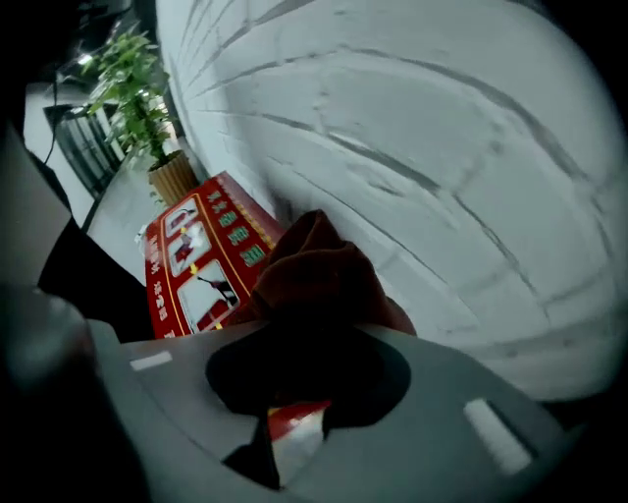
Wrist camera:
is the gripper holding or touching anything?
seems to be touching a bunched reddish-brown cloth

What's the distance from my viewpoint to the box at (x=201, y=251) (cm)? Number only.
14.3

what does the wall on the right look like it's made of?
It looks like white-painted brick or block.

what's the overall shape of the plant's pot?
roughly cylindrical, with ribbed sides

